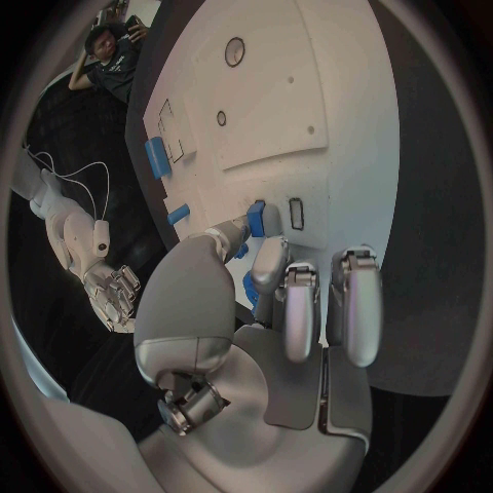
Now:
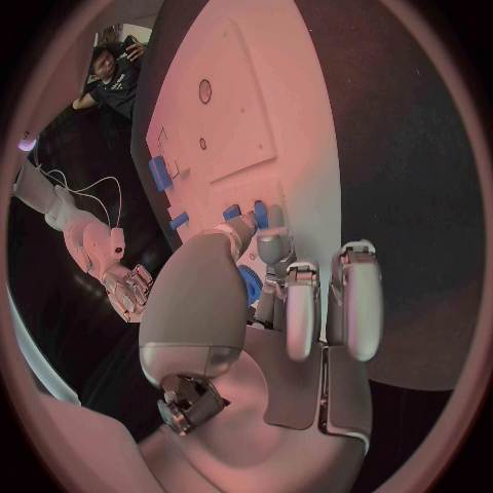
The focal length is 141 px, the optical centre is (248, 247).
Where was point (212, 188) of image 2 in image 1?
[226, 177]
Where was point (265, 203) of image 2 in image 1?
[304, 203]
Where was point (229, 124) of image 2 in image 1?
[267, 95]
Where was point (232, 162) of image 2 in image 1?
[264, 145]
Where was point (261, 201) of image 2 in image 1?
[299, 200]
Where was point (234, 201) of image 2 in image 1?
[259, 196]
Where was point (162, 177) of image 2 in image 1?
[160, 161]
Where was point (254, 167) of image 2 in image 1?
[293, 155]
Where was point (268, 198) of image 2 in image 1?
[309, 197]
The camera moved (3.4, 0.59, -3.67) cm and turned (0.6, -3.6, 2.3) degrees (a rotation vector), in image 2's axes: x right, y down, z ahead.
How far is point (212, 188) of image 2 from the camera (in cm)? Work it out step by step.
Same point in image 1: (226, 177)
Lens distortion: too large to triangulate
Depth: about 19.3 cm
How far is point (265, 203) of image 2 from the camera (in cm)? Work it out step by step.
Same point in image 1: (304, 203)
Lens distortion: too large to triangulate
Depth: about 14.2 cm
